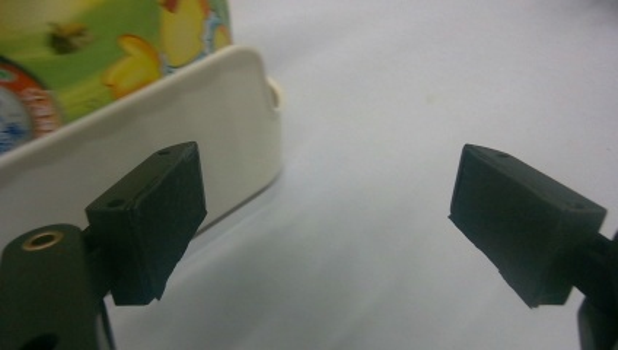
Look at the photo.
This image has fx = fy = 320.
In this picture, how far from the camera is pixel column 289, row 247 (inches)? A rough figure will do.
6
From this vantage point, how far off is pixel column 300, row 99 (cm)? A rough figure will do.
22
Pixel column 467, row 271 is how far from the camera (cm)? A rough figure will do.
14
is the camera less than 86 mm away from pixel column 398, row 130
no
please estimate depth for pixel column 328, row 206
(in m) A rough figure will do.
0.17
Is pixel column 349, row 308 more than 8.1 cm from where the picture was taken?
yes
